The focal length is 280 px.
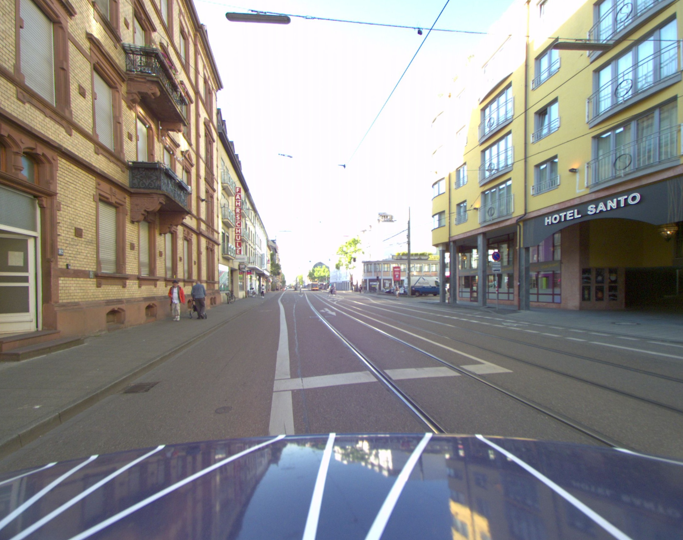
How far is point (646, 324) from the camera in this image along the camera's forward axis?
427 inches

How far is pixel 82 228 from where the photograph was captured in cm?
732

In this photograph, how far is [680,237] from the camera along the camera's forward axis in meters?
15.1

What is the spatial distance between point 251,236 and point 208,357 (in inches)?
1387

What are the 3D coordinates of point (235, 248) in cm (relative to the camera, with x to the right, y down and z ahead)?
(-962, -184, 2549)

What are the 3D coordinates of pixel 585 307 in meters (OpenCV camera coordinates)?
(13.21, 2.09, 15.79)

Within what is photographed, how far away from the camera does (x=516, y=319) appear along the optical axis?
13.9 m

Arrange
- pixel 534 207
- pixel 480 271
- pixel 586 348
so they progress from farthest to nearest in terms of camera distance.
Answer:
pixel 480 271 → pixel 534 207 → pixel 586 348

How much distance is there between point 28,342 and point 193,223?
11.5m

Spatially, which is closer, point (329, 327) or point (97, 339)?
point (97, 339)

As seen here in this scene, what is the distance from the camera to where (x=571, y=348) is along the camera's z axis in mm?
7399

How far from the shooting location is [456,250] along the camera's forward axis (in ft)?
75.4

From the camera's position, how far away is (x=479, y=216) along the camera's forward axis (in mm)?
19542

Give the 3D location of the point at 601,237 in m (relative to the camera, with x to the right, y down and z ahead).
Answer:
(14.09, -1.72, 16.15)

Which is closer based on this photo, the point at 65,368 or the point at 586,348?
the point at 65,368

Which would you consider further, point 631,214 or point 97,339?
point 631,214

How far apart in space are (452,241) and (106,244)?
21525 mm

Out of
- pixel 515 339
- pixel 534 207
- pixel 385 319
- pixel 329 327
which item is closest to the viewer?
pixel 515 339

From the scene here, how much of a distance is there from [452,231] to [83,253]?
21.9 metres

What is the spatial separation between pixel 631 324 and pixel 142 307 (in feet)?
59.7

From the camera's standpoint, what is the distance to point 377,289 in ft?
154

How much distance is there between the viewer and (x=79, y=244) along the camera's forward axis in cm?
717

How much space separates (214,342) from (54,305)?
3913 mm
